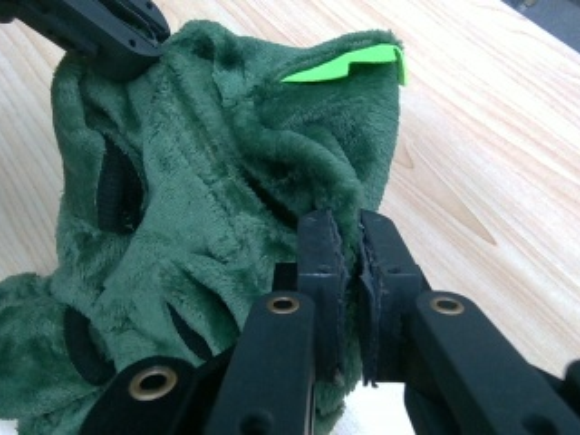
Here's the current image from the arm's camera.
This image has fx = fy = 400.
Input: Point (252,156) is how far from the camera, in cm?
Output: Estimated at 12 centimetres.
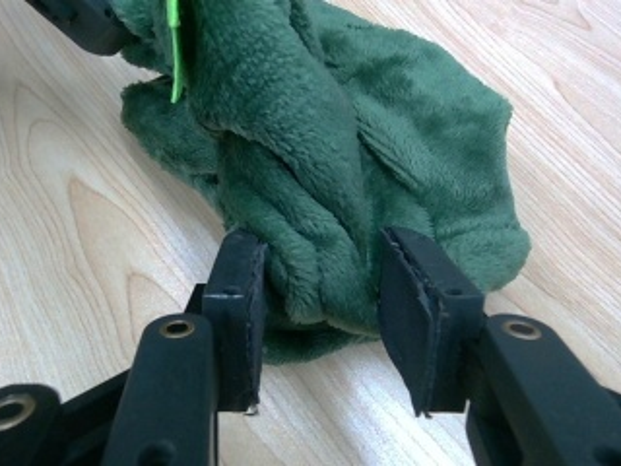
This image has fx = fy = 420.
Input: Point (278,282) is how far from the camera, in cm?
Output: Estimated at 11 centimetres.
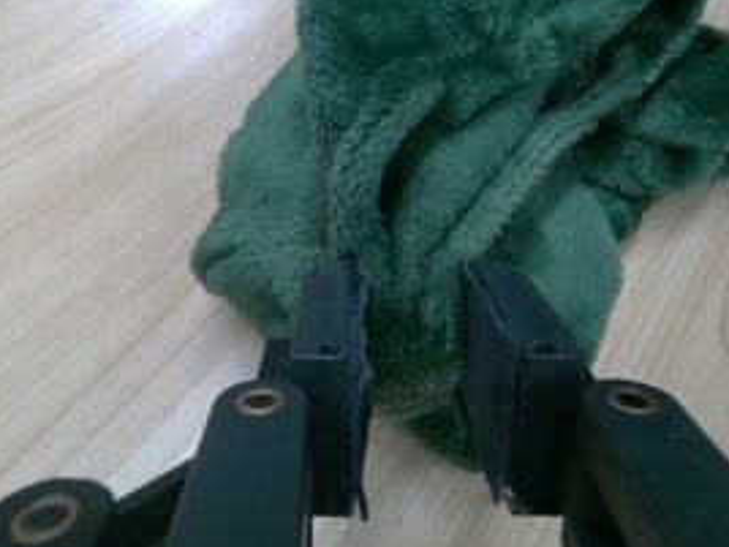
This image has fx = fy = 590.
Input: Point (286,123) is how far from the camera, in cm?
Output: Estimated at 12 centimetres.
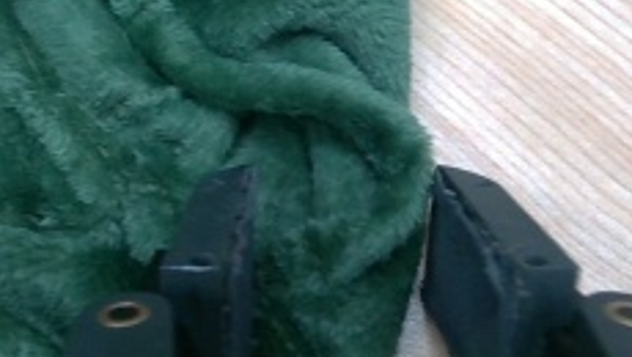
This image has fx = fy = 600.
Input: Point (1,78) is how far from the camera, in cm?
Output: Estimated at 10 centimetres.
